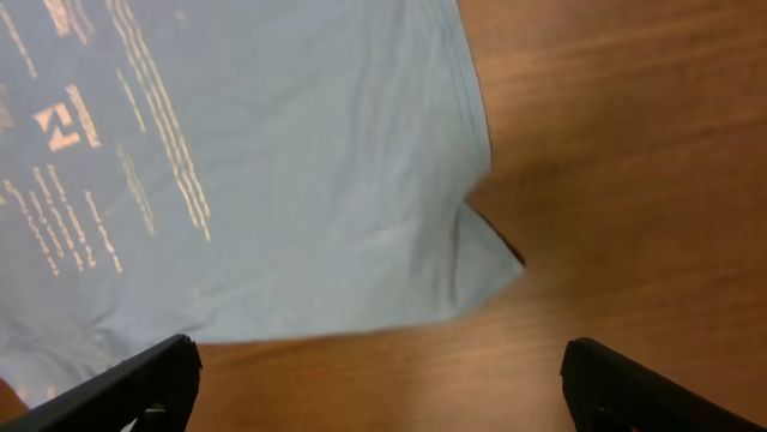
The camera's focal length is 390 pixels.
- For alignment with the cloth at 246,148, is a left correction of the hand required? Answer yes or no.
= Yes.
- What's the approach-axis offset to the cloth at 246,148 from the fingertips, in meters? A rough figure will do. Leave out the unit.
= 0.24
